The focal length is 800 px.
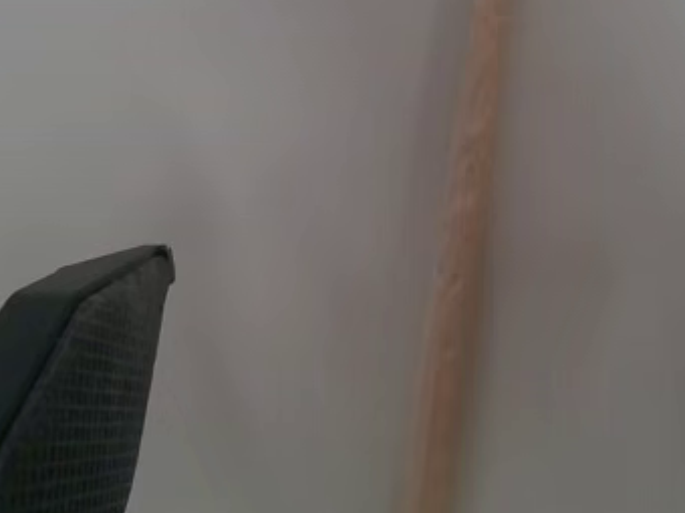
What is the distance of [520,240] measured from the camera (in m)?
0.111

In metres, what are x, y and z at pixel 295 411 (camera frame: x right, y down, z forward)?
(-0.007, 0.022, 0.114)

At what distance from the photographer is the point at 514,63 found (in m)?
0.120

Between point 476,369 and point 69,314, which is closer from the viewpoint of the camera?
point 69,314

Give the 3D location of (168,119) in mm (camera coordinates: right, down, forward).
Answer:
(-28, -22, 128)

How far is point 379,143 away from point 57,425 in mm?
68

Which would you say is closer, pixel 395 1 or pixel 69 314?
pixel 69 314

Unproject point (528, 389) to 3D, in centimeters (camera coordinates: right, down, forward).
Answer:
(2.5, 1.8, 10.8)

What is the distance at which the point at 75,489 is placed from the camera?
0.072 meters

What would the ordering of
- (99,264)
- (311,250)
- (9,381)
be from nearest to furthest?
(9,381) < (99,264) < (311,250)

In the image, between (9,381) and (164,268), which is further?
(164,268)

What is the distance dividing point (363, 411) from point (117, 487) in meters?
0.041

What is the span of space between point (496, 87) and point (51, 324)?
0.075m

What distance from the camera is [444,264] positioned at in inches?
4.52

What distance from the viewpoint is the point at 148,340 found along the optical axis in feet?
0.306

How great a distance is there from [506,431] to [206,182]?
5.8cm

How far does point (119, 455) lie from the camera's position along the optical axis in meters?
0.083

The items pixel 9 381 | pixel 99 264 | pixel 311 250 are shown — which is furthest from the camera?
pixel 311 250

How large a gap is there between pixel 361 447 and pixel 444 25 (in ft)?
0.218

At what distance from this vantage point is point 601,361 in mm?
107

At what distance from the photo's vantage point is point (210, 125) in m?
0.127

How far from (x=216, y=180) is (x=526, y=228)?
0.156 ft

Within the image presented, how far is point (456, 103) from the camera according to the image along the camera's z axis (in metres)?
0.122
